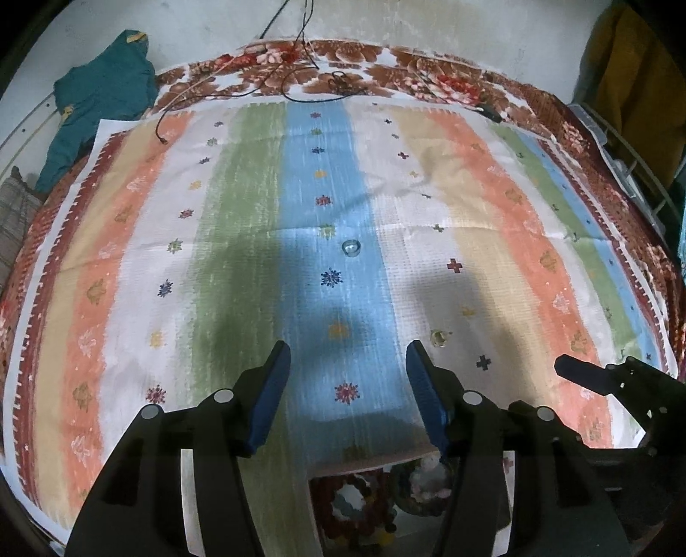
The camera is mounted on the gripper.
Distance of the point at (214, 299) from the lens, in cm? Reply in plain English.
The depth of the point at (214, 299) is 24.5 cm.

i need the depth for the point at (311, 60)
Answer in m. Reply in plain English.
In this image, the depth of the point at (311, 60) is roughly 0.571 m.

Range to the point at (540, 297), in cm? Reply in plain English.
The distance between the lens and the point at (540, 297) is 28.9 cm.

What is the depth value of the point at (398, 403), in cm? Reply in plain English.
In this image, the depth of the point at (398, 403) is roughly 22.0 cm.

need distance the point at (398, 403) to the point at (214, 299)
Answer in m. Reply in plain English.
The estimated distance from the point at (214, 299) to the point at (398, 403) is 0.207 m.

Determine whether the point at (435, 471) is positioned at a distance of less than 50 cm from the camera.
yes

